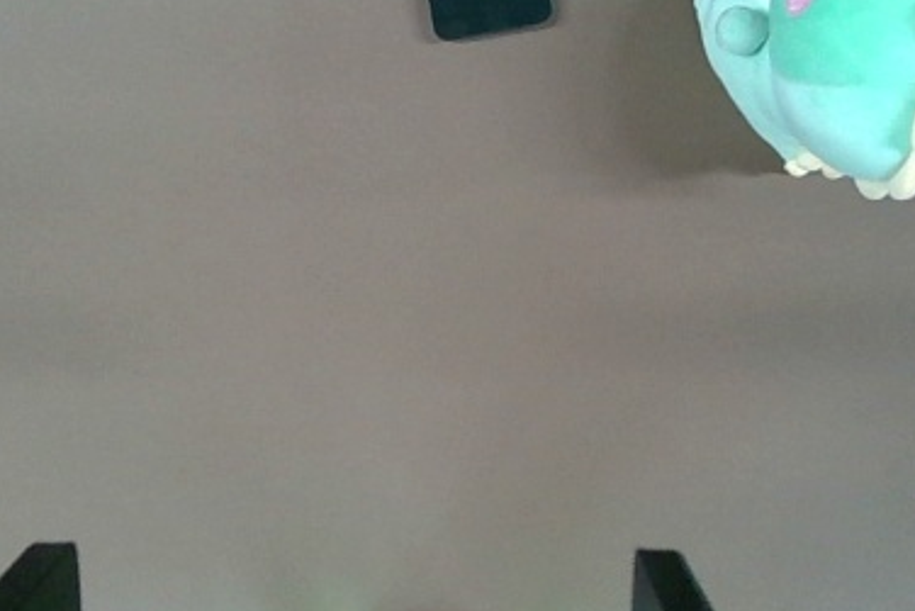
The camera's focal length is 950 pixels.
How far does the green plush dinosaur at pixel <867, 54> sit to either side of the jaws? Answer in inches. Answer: right: 8.1 inches
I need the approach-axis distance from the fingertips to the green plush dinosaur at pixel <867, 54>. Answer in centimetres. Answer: approximately 25.8 centimetres
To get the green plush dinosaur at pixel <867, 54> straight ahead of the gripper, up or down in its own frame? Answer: up
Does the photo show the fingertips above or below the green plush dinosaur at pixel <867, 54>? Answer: below
